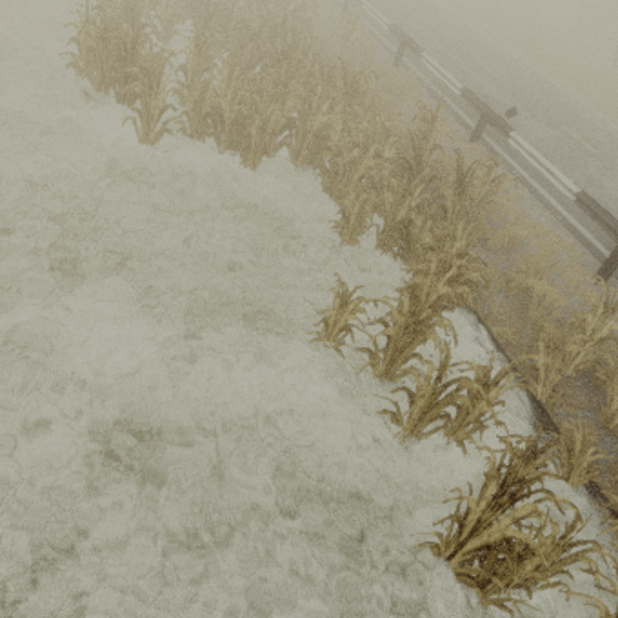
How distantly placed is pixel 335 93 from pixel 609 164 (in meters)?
8.39

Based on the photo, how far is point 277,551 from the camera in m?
5.67

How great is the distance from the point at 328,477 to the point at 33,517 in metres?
2.89

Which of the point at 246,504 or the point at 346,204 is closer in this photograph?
the point at 246,504

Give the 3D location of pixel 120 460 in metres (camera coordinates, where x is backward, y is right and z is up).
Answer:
(-5.85, -1.86, -1.47)

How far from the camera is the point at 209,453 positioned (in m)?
6.21

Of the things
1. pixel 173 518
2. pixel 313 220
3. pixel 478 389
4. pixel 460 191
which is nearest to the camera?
pixel 173 518

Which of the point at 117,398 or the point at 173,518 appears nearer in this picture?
the point at 173,518

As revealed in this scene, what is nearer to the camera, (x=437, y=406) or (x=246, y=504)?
(x=246, y=504)

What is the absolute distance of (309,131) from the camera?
10326 millimetres

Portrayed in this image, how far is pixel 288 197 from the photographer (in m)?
10.5

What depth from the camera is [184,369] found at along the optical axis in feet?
22.7

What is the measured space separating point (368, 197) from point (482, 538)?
5543 millimetres

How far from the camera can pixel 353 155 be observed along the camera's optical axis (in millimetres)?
9286

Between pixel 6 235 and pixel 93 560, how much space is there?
4.59 meters

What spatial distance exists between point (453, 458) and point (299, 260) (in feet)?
12.4

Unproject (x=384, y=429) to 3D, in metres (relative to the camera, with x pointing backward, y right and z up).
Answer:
(-7.18, 0.91, -1.43)

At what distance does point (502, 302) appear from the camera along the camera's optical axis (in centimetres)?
911

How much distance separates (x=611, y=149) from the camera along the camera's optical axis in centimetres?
1637

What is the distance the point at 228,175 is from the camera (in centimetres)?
1048

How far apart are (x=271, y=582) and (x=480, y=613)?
206 cm

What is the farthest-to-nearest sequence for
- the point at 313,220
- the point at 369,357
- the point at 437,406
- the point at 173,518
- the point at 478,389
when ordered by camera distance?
the point at 313,220 > the point at 369,357 > the point at 437,406 > the point at 478,389 > the point at 173,518

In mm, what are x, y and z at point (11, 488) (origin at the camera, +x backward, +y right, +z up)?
(-5342, -2676, -1587)
